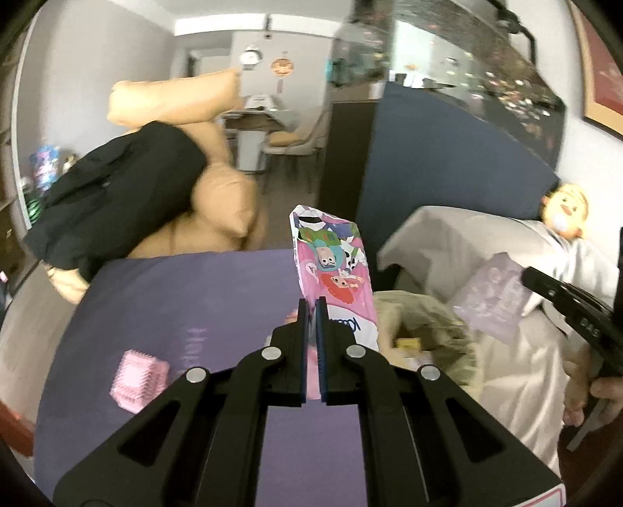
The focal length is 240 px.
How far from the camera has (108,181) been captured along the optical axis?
0.54 metres

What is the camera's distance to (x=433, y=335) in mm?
420

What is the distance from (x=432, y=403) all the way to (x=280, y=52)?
15.423ft

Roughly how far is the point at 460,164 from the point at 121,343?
0.81m

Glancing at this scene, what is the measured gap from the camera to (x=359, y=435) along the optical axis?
206 millimetres

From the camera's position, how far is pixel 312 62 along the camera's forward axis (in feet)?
10.85

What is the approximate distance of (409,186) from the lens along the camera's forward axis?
52.1 cm

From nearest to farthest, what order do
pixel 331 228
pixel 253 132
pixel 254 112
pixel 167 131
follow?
pixel 331 228 → pixel 167 131 → pixel 254 112 → pixel 253 132

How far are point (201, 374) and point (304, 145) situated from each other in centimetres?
226.5

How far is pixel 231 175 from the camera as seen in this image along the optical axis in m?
0.61

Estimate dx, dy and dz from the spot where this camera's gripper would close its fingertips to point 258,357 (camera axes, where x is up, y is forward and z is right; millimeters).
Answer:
(-2, -56, -17)

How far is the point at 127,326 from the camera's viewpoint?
0.29 m

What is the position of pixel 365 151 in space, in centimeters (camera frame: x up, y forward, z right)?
(21.9, 49.1, 12.7)

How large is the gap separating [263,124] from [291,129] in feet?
1.22

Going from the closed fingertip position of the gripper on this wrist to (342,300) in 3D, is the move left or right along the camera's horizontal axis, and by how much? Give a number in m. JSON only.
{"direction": "right", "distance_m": 0.021}

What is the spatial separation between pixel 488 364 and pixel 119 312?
0.73m

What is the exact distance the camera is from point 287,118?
227.6 centimetres

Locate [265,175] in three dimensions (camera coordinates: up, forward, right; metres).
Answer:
(0.886, 2.745, -0.518)

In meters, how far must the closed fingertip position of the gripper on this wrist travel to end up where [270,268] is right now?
0.33

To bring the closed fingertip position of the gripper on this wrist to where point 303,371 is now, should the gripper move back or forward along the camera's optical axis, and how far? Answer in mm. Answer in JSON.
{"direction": "back", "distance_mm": 57}

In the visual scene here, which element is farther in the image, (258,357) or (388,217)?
(388,217)

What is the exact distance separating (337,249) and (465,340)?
366 millimetres

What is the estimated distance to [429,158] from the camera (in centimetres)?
48.5

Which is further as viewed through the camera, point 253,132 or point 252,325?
point 253,132

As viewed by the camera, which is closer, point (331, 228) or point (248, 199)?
point (331, 228)

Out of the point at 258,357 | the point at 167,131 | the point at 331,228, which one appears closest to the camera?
the point at 258,357

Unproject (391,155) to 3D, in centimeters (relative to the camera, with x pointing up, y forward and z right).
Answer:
(20.7, 47.3, 18.0)
